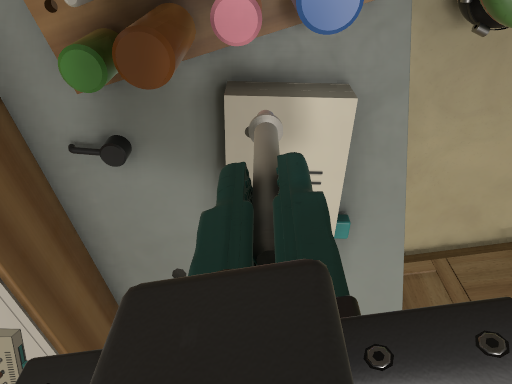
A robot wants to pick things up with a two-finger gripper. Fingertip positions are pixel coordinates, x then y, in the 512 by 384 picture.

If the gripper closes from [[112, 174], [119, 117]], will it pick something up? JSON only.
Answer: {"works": true}

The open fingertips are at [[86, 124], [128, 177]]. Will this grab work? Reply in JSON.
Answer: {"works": true}

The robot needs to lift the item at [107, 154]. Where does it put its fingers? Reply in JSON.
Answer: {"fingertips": [[98, 160], [104, 124]]}

